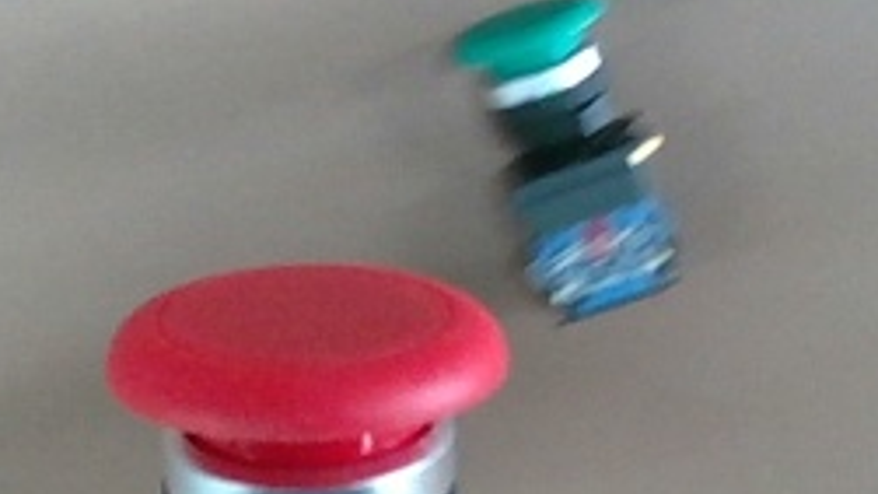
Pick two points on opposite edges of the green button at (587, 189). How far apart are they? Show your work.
Actual span ≈ 8.0 cm
Edges: (527, 6), (625, 302)
Apparent span = √((625 − 527)² + (302 − 6)²) = 312 px
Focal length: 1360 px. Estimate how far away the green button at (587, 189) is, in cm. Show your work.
Depth = focal length × actual span / apparent span = 1360 × 8.0 / 312 = 34.9 cm
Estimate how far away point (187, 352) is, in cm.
12.8
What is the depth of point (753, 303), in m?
0.38
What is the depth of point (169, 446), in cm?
12.9
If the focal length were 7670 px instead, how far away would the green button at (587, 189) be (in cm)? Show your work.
Depth = focal length × actual span / apparent span = 7670 × 8.0 / 312 = 196.7 cm
